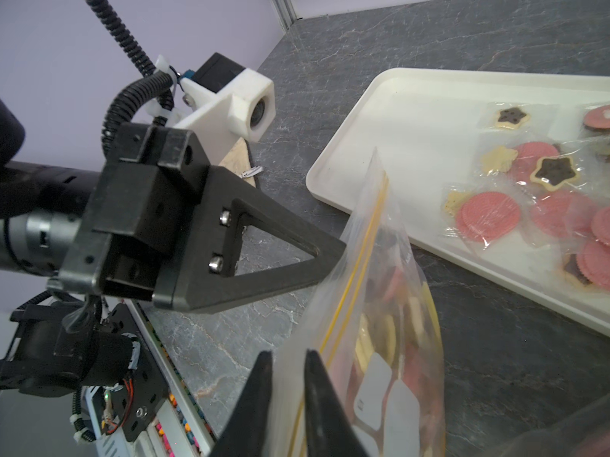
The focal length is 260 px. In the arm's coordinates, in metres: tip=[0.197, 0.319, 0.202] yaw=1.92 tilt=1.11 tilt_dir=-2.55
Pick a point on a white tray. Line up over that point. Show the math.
White tray: at (417, 111)
Going straight down, the gripper lands at: (286, 368)
Error right in the picture: about 0.115 m
Error up in the picture: about 0.309 m
Picture right, in the arm's axes = (cos(yaw), sin(yaw)) = (cos(1.92), sin(1.92)) = (-0.342, 0.940)
Picture up, in the arm's axes = (-sin(yaw), cos(yaw)) = (-0.940, -0.342)
Move = error right * picture right + error up * picture up = 0.115 * (-0.342, 0.940) + 0.309 * (-0.940, -0.342) = (-0.330, 0.002) m
New position = tip + move = (0.197, 0.319) + (-0.330, 0.002) = (-0.133, 0.321) m
Distance to move = sqrt((-0.330)^2 + 0.002^2) = 0.330 m
Lined up before the move (within 0.02 m)? 0.330 >= 0.02, so no
